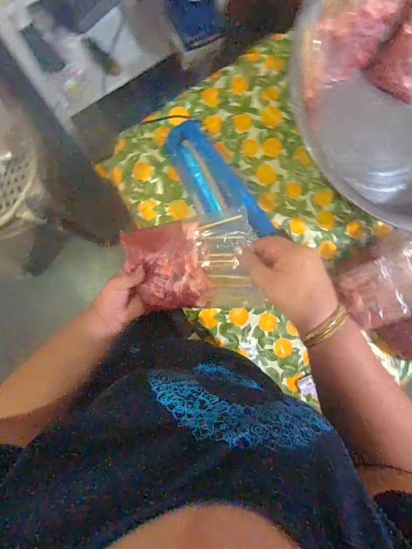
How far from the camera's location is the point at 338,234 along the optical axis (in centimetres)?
72.5

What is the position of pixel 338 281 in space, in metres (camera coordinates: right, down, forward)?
(0.287, 0.015, 0.648)

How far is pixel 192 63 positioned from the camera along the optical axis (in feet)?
2.540

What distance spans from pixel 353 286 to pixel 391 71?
529mm

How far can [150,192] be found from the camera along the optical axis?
2.156 feet

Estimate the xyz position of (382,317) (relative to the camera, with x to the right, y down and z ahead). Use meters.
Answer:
(0.371, 0.091, 0.637)

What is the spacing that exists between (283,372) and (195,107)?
0.655 meters

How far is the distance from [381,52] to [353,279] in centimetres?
53.5

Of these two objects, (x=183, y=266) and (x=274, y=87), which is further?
(x=274, y=87)

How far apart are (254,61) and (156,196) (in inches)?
15.18

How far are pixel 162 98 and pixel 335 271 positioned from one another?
0.673 metres

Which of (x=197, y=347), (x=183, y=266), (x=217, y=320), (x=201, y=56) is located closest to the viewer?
(x=183, y=266)

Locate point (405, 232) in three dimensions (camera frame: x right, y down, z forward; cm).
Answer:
(44.7, -9.6, 67.5)

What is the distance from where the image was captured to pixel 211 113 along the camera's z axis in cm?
68.3

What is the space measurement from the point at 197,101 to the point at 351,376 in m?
0.645

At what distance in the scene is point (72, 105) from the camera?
0.730m

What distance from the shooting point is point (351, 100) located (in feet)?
2.395

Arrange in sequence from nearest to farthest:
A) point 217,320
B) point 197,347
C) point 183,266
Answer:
point 183,266 → point 197,347 → point 217,320

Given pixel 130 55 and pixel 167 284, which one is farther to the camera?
pixel 130 55

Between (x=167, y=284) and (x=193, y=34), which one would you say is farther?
(x=193, y=34)

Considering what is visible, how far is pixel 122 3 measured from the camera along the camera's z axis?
2.099 ft

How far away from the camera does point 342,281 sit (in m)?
0.647

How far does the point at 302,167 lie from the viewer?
2.340 feet
